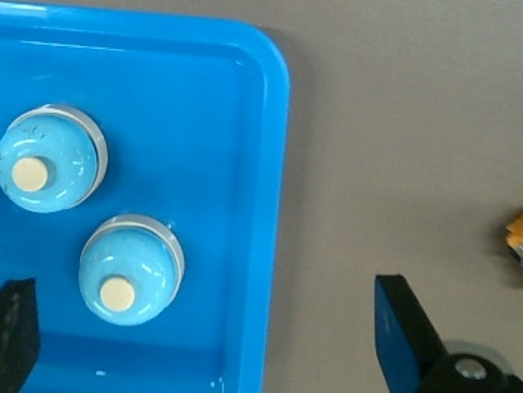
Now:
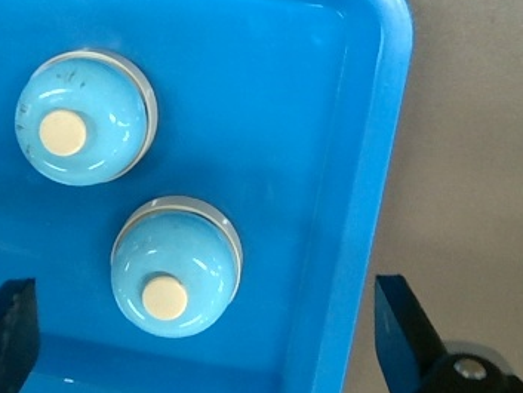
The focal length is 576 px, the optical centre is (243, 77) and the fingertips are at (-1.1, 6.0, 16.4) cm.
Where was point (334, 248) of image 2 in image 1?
[247, 247]
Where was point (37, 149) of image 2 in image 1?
[12, 187]
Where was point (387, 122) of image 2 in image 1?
[276, 148]
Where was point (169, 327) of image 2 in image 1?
[124, 317]
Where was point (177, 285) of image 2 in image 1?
[125, 284]
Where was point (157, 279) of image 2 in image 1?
[110, 280]
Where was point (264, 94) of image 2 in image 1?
[188, 130]
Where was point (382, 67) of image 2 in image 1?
[268, 107]
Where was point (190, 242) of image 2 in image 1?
[136, 250]
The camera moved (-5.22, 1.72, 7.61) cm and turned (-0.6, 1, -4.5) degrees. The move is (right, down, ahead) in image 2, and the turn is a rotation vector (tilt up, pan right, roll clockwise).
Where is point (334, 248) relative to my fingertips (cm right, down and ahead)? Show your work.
Same point in image 1: (247, 247)
Lens distortion: small
With the camera's turn undone = (247, 247) rotated by (0.6, -1, 4.5) degrees = (224, 240)
Parallax in x = 224 - 334 = -110 px
Pixels from centre = 224 - 243 = -19 px
Depth = (focal length * move right - pixels from centre * move ahead) / parallax = (576 * (-5.22) - (-19) * 7.61) / (-110) = (-3006.72 - (-144.59)) / (-110) = -2862.13 / (-110) = 26.0 cm
Right of the camera = (x - centre x) * depth / focal length = (334 - 243) * 26.0 / 576 = 4.1 cm
Down from the camera = (y - centre y) * depth / focal length = (248 - 77) * 26.0 / 576 = 7.7 cm
Offset = (right, down, depth) - fingertips = (4.1, 7.7, 26.0) - (-1.1, 6.0, 16.4) = (5.2, 1.7, 9.6) cm
If I closed now, would that point be between the fingertips? no
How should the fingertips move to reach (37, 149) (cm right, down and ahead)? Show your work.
Same point in image 1: (12, 187)
Lens distortion: small
With the camera's turn undone = (12, 187) rotated by (0.6, -1, 4.5) degrees = (-7, 163)
Parallax in x = -7 - 37 = -44 px
Pixels from centre = -7 - 243 = -250 px
Depth = (focal length * move right - pixels from centre * move ahead) / parallax = (576 * (-5.22) - (-250) * 7.61) / (-44) = (-3006.72 - (-1902.5)) / (-44) = -1104.22 / (-44) = 25.1 cm
Right of the camera = (x - centre x) * depth / focal length = (37 - 243) * 25.1 / 576 = -9.0 cm
Down from the camera = (y - centre y) * depth / focal length = (149 - 77) * 25.1 / 576 = 3.1 cm
Offset = (right, down, depth) - fingertips = (-9.0, 3.1, 25.1) - (-1.1, 6.0, 16.4) = (-7.9, -2.9, 8.7) cm
If I closed now, would that point be between the fingertips? no
